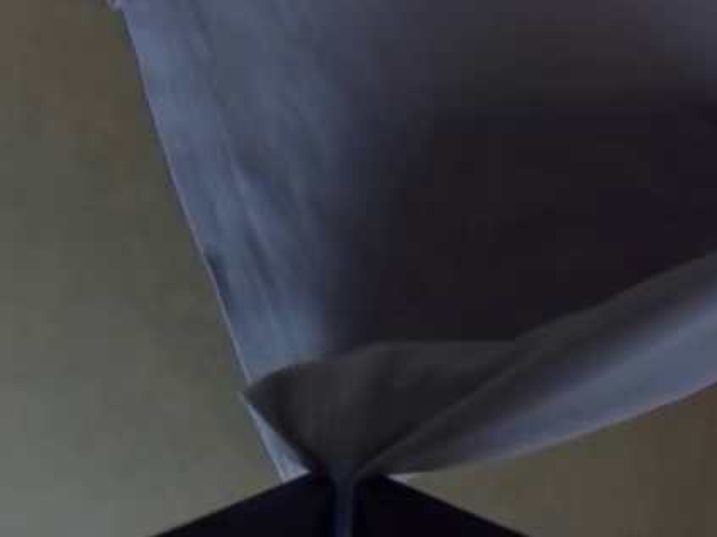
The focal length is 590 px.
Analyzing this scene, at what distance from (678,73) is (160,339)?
23.3cm

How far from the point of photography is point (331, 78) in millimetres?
193

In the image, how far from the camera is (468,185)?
200 millimetres

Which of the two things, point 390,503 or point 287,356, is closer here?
point 390,503

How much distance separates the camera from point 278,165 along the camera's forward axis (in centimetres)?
19.0

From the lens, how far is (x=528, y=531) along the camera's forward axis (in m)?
0.207

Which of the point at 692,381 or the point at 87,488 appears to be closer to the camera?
the point at 87,488

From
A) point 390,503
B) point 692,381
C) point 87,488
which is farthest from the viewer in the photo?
point 692,381

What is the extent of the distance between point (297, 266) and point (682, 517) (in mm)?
205

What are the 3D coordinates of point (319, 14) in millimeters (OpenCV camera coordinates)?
(-13, -90, 192)

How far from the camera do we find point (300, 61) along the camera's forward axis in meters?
0.191

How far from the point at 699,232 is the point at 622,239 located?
0.039 meters

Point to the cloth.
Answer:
[582, 354]

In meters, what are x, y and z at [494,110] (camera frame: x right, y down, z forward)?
(0.049, -0.057, 0.203)

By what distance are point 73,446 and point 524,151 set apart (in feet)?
0.630

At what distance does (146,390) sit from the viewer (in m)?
0.187

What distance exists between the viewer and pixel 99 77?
18.9 centimetres

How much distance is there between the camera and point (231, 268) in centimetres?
19.0
